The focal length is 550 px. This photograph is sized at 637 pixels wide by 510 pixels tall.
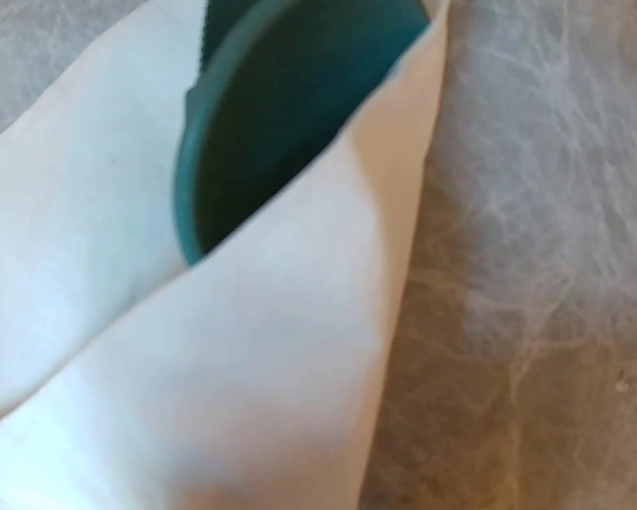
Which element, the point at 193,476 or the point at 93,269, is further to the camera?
the point at 93,269

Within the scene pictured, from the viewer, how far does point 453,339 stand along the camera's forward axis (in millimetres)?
85

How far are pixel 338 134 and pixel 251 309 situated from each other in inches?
1.06

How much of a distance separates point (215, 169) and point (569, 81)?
5.7 centimetres

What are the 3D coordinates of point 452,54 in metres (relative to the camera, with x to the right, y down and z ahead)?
(0.022, -0.032, 0.081)

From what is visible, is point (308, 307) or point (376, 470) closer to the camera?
point (308, 307)

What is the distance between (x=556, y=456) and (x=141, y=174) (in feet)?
0.287

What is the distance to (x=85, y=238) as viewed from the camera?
0.315 ft

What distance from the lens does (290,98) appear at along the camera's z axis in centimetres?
6.8

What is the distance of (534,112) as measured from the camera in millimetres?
79

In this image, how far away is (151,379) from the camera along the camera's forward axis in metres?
0.074

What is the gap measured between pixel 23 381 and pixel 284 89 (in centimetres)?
8.2

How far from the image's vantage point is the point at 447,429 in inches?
3.37

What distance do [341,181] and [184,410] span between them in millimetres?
37

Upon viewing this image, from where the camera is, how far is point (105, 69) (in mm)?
93

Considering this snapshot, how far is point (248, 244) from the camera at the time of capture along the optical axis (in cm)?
6.6

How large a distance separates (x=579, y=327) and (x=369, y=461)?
0.042 metres

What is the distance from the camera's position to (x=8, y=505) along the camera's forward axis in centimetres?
10.0

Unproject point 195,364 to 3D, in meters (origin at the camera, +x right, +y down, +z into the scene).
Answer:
(-0.016, 0.014, 0.069)

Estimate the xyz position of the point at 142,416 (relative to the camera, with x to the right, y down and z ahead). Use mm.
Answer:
(-26, 24, 77)
